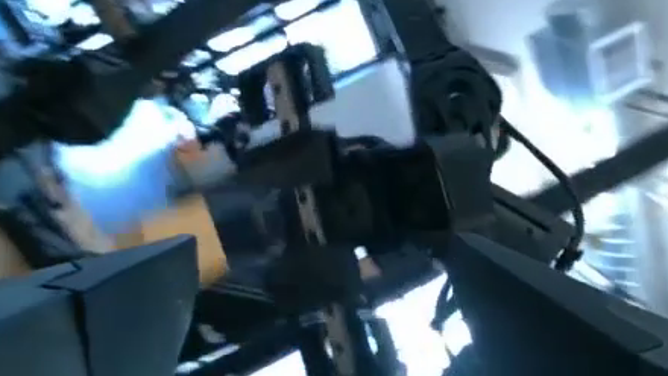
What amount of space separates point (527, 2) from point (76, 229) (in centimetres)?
365.8

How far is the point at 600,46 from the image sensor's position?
273.6cm

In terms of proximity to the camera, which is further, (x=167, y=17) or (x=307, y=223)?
(x=167, y=17)

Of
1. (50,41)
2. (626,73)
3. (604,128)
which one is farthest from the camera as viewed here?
(604,128)

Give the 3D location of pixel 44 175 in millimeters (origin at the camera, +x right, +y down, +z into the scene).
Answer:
(-322, -14, 513)

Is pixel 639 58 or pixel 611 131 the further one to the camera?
pixel 611 131

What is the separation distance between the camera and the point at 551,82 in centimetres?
305.8

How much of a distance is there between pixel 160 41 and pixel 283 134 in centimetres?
25.4

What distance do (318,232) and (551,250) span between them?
0.15 metres

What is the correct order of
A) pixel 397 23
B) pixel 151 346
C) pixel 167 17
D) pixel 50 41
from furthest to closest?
pixel 50 41 > pixel 167 17 > pixel 397 23 > pixel 151 346

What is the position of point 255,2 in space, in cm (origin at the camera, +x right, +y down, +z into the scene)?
(-7.5, -17.7, 45.8)

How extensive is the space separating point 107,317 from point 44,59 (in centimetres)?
45.9

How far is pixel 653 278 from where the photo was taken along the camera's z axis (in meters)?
3.54

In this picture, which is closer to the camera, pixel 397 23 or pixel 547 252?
pixel 547 252

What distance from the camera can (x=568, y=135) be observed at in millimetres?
3573

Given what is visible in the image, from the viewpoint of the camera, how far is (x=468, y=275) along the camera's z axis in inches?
3.95

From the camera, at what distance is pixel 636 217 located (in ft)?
11.31

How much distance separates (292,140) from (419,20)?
20.5 centimetres

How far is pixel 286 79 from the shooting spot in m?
0.26

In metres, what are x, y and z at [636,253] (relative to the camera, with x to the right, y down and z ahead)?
(1.995, 0.436, 3.510)

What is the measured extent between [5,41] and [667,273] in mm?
4061

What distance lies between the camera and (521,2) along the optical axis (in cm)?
359.7

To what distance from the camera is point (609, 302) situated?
0.08 metres
